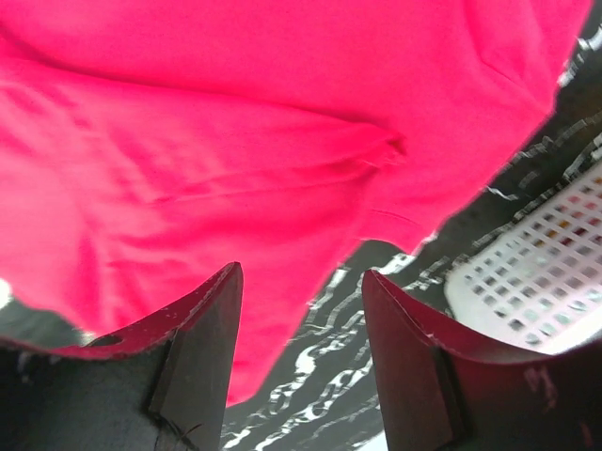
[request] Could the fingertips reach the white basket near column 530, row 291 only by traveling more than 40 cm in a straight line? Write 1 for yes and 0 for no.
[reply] 0
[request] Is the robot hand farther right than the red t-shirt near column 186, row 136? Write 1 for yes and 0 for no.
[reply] 1
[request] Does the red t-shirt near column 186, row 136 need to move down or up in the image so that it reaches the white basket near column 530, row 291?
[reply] down
